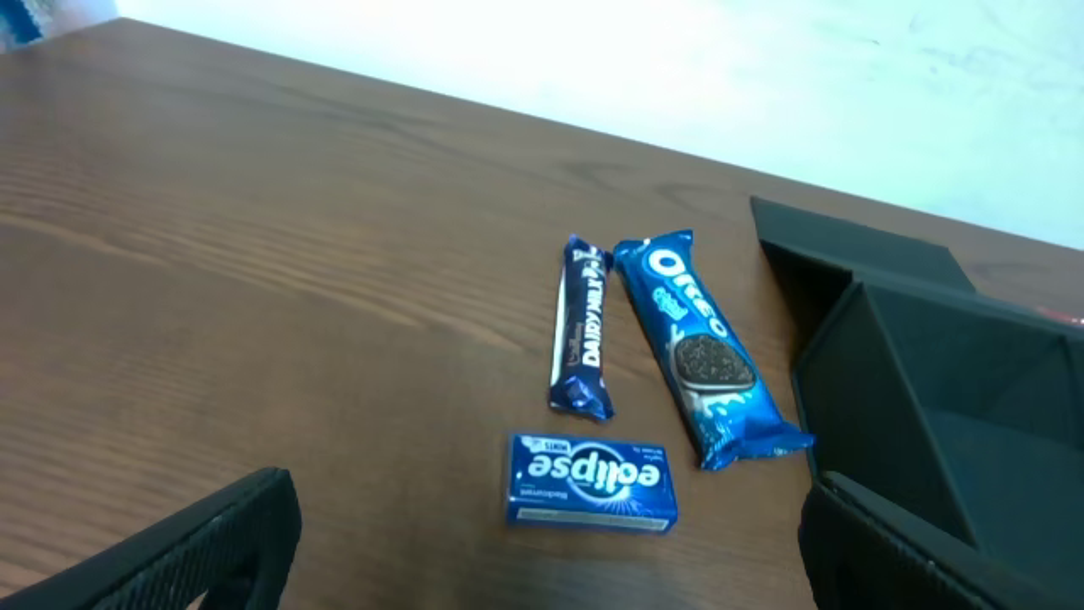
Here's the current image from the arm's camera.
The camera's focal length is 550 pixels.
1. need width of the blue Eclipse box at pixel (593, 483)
3.9 cm
